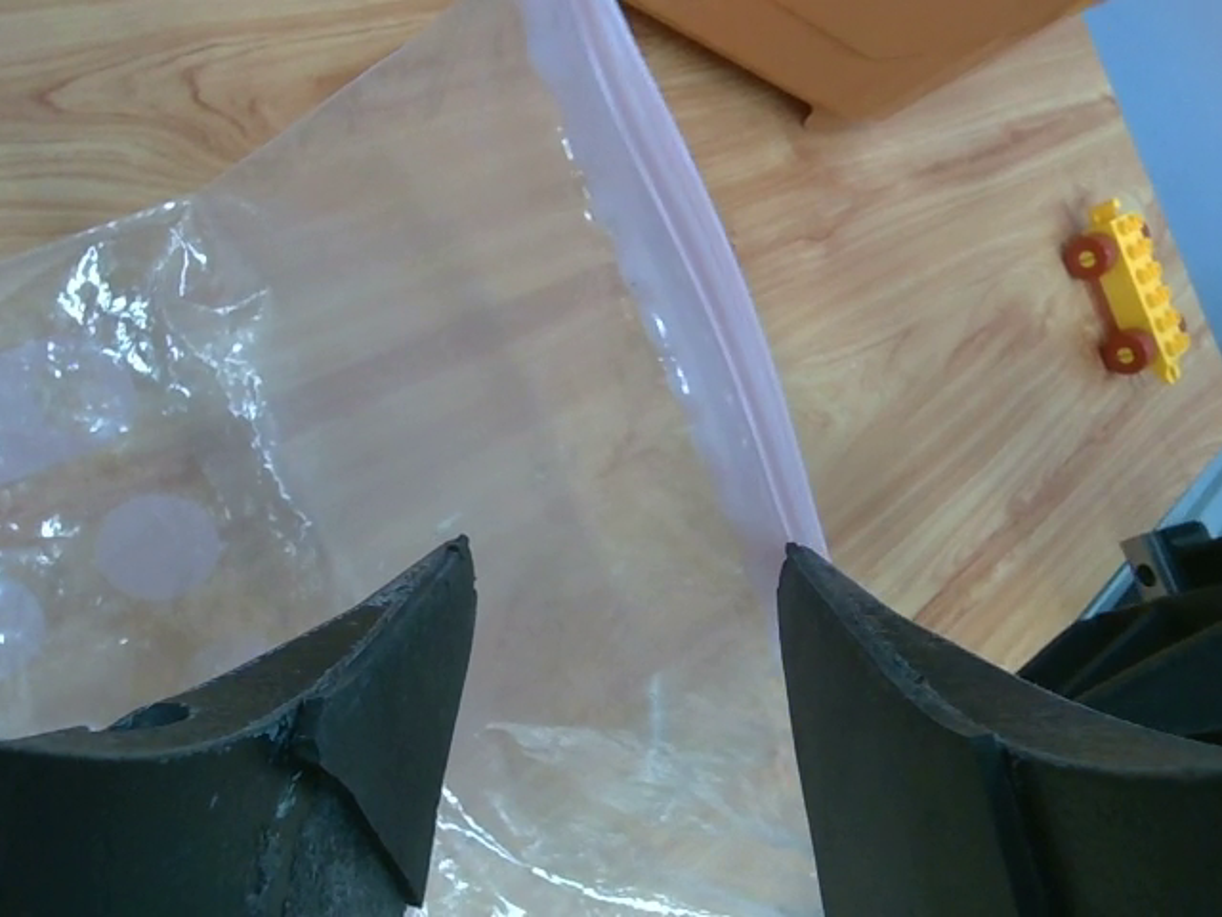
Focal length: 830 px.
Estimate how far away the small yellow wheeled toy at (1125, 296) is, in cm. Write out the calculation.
Actual span ≈ 11.2 cm
Edge pixels: (1092, 210), (1157, 377)
Span in pixels = sqrt((1157 - 1092)^2 + (377 - 210)^2) = 179 px
Distance from the camera = focal length * actual span / span in pixels = 830 * 11.2 / 179 = 51.9 cm
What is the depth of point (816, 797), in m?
0.120
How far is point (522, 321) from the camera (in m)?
0.304
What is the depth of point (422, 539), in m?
0.272
